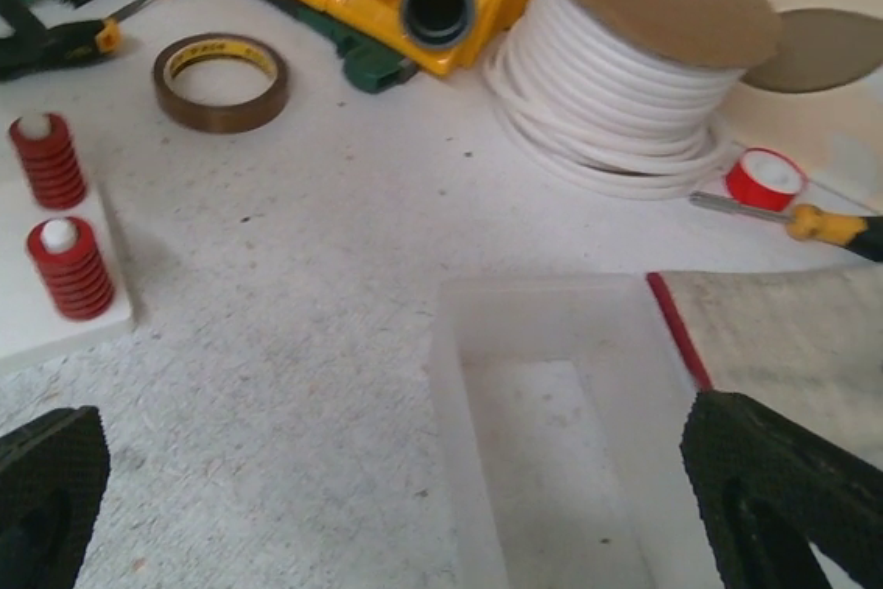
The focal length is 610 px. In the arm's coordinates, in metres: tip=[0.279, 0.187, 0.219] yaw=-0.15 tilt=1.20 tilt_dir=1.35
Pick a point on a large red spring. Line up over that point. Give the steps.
Large red spring: at (39, 136)
Going straight down, the gripper lands: below the picture
Gap right in the picture ≈ -0.167 m
Gap up in the picture ≈ 0.210 m
Picture right, in the arm's axes = (cos(yaw), sin(yaw)) = (cos(-0.15), sin(-0.15)) = (0.989, -0.149)
Picture up, in the arm's axes = (-sin(yaw), cos(yaw)) = (0.149, 0.989)
Move = gap right × picture right + gap up × picture up = -0.167 × (0.989, -0.149) + 0.210 × (0.149, 0.989) = (-0.134, 0.233) m
Target = tip + move = (0.279, 0.187) + (-0.134, 0.233) = (0.145, 0.420) m
Length of the move = √((-0.134)² + 0.233²) = 0.269 m
Lined up before moving (within 0.02 m)? 0.269 ≥ 0.02, so no
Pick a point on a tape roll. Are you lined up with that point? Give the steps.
Tape roll: at (220, 120)
Going straight down, the gripper lands: below the picture
Gap right in the picture ≈ -0.087 m
Gap up in the picture ≈ 0.294 m
Picture right, in the arm's axes = (cos(yaw), sin(yaw)) = (cos(-0.15), sin(-0.15)) = (0.989, -0.149)
Picture up, in the arm's axes = (-sin(yaw), cos(yaw)) = (0.149, 0.989)
Move = gap right × picture right + gap up × picture up = -0.087 × (0.989, -0.149) + 0.294 × (0.149, 0.989) = (-0.042, 0.304) m
Target = tip + move = (0.279, 0.187) + (-0.042, 0.304) = (0.237, 0.491) m
Length of the move = √((-0.042)² + 0.304²) = 0.307 m
Lined up (within 0.02 m)? 0.307 ≥ 0.02, so no
